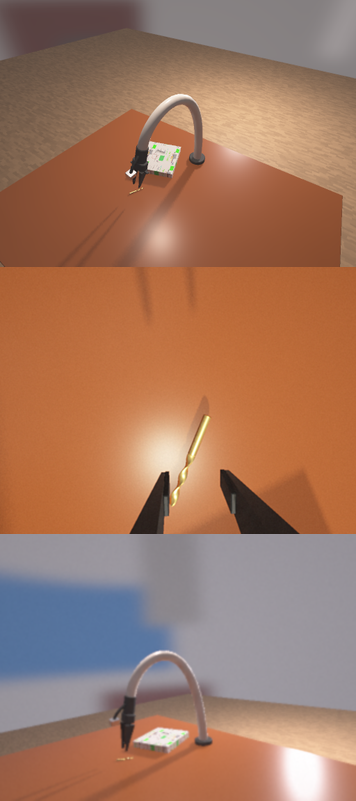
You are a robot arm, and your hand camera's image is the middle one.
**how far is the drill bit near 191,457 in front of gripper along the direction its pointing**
4.1 centimetres

